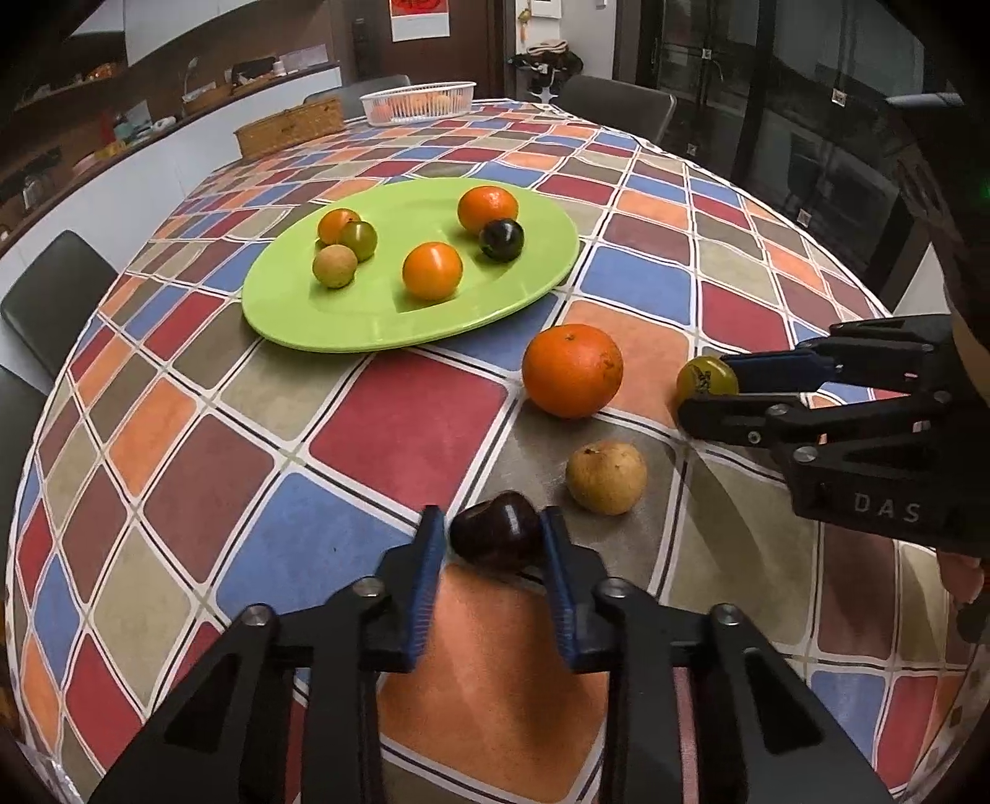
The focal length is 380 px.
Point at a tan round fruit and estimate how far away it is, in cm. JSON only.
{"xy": [606, 476], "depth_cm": 11.6}
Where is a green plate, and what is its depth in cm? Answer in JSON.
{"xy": [371, 321], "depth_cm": 17.3}
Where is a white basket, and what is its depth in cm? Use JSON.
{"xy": [417, 105], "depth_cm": 58.3}
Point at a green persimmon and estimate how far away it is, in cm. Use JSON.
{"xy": [705, 378], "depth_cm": 13.9}
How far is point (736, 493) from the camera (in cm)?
13.2
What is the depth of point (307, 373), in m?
0.17
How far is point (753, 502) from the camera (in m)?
0.13
